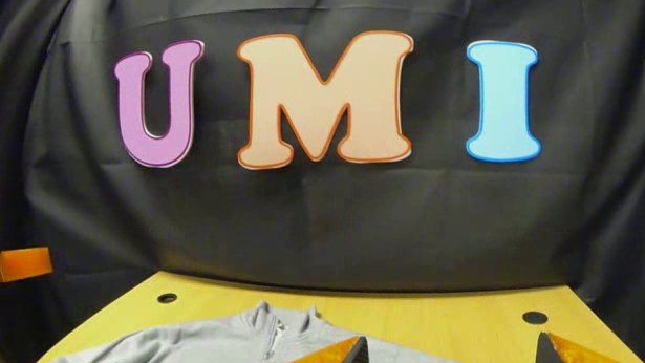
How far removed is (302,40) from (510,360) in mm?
811

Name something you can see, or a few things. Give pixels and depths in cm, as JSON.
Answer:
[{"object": "desk", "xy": [464, 315], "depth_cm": 58.9}]

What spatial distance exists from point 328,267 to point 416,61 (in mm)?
540

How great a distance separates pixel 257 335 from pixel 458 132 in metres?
0.61

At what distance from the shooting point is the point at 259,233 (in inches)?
30.07

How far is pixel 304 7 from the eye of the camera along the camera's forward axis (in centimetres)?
67.5

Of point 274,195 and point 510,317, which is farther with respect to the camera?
point 274,195

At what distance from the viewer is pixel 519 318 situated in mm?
539

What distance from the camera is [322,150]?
2.299ft

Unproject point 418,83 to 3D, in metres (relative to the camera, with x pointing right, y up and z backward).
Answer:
(0.188, 0.234, -0.657)

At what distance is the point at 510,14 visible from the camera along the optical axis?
2.017 ft

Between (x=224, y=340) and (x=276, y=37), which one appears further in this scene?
(x=276, y=37)

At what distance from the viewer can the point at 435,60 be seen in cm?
64.8

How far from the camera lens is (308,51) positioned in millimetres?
682

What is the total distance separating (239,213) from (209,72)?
36.5 centimetres

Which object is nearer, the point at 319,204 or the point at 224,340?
the point at 224,340

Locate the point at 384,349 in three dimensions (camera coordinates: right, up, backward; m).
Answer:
(0.081, -0.316, -0.494)

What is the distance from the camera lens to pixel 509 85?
24.59 inches
